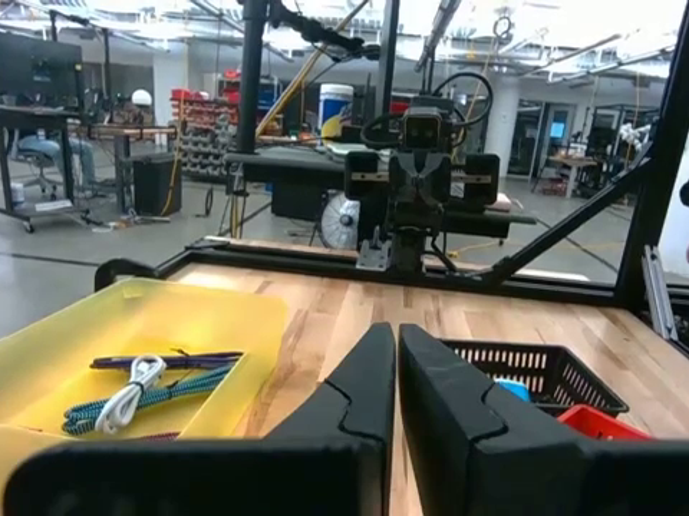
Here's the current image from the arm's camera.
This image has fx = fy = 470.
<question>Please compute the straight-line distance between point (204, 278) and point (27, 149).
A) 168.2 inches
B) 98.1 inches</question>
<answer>A</answer>
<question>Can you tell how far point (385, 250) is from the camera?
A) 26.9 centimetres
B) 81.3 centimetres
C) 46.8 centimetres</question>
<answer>B</answer>
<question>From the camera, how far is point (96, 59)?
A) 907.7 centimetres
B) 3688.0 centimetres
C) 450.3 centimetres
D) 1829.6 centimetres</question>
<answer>C</answer>
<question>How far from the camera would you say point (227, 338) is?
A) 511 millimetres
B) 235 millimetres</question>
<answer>A</answer>
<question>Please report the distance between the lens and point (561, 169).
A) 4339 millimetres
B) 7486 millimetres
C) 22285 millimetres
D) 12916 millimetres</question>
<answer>A</answer>
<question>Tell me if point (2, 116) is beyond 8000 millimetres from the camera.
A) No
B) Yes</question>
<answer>A</answer>
